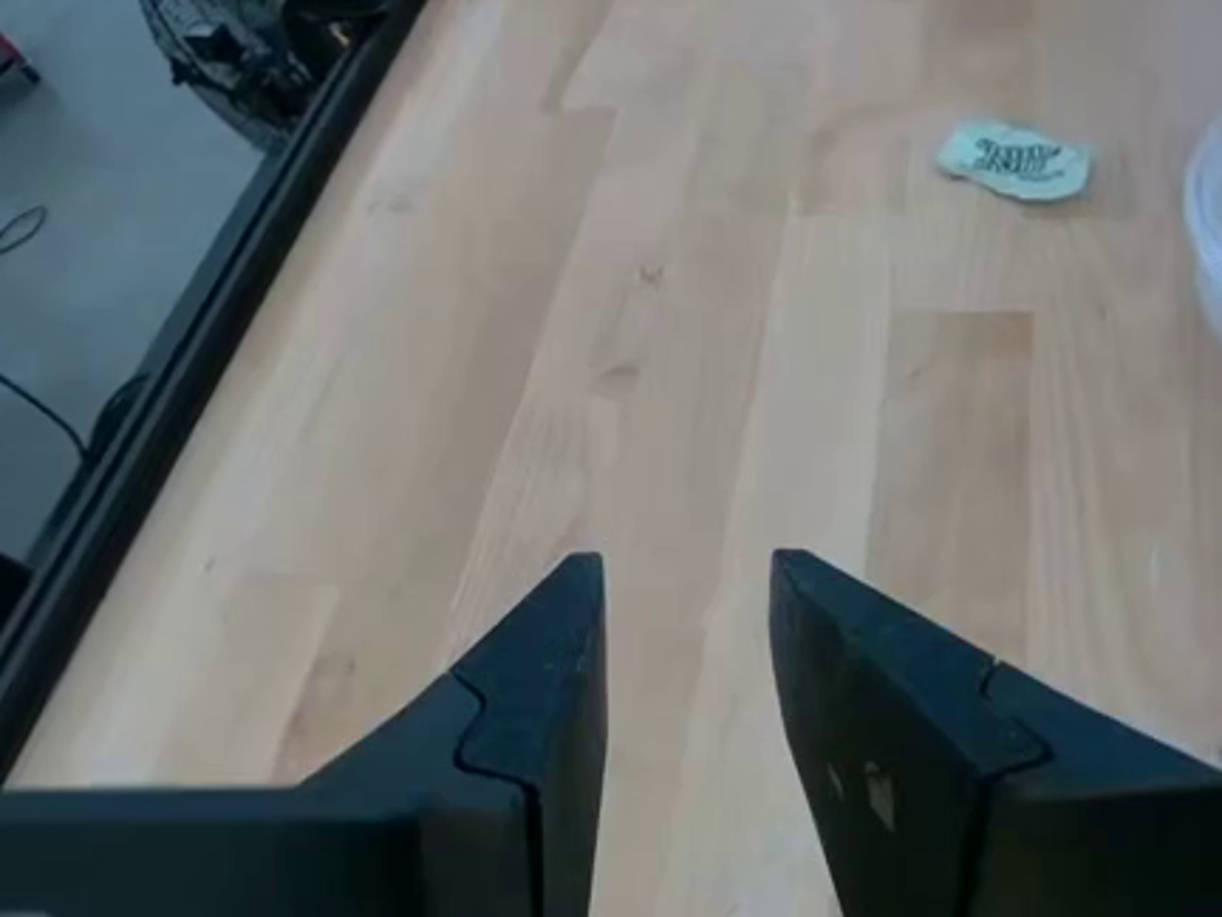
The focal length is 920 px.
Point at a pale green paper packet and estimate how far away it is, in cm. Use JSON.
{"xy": [1031, 168], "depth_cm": 35.7}
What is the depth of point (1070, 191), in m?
0.345
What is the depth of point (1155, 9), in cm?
38.7
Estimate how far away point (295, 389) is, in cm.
41.3
